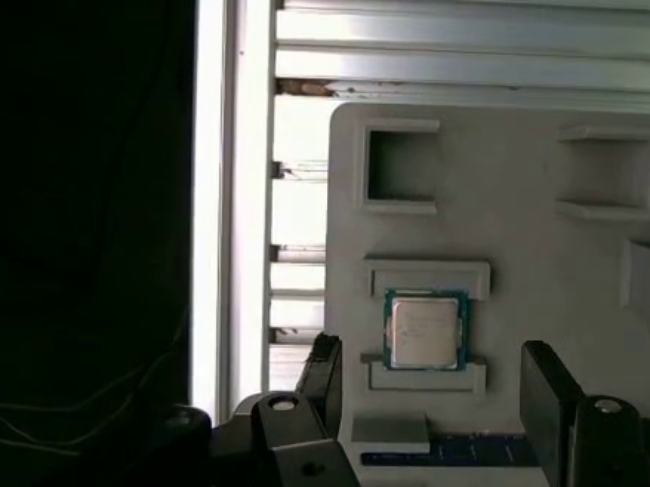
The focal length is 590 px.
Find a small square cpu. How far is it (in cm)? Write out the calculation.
Position in the image: (425, 321)
Endpoints: (386, 329), (465, 331)
Size in the image = sqrt((465 - 386)^2 + (331 - 329)^2) = 79 px
Real size ≈ 3.6 cm
Distance = focal length * real size / size in the image = 590 * 3.6 / 79 = 26.9 cm
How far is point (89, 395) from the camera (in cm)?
111.6
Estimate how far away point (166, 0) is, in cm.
109.4
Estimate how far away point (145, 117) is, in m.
1.100
